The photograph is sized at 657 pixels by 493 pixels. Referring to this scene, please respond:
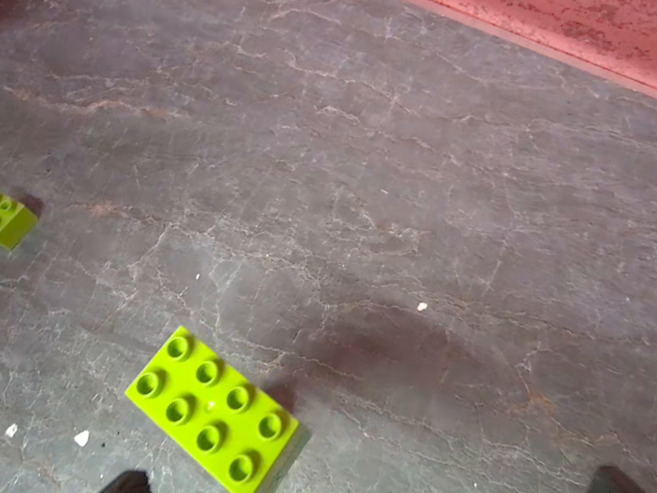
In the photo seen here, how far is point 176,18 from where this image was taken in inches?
19.50

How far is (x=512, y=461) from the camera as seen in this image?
279 millimetres

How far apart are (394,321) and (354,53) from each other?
26.4 centimetres

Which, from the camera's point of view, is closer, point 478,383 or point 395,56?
point 478,383

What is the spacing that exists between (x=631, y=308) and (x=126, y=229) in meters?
0.392

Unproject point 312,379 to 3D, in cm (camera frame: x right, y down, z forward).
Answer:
(-1.0, 8.5, 31.3)

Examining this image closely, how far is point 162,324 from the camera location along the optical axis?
13.44 inches

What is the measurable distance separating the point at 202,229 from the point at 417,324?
0.608ft

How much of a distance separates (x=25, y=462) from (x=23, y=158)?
244 millimetres

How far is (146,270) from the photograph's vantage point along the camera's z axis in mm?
362

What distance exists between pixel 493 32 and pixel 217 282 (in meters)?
0.355

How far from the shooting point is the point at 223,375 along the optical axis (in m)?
0.182

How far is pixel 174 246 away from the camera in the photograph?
14.57 inches

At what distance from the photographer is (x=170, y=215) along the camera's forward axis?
0.384 m

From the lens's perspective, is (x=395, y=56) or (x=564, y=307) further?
(x=395, y=56)

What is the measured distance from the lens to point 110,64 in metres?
0.469

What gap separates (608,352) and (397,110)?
0.254 m

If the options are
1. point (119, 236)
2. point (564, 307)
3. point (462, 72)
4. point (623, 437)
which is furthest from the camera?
point (462, 72)

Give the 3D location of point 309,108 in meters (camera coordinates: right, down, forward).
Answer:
(-0.016, -0.120, 0.423)

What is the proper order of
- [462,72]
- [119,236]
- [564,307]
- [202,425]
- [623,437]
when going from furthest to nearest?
1. [462,72]
2. [119,236]
3. [564,307]
4. [623,437]
5. [202,425]

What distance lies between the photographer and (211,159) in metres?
0.405

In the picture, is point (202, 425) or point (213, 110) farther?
point (213, 110)

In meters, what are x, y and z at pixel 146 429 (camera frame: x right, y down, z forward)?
(-0.118, 0.112, 0.309)
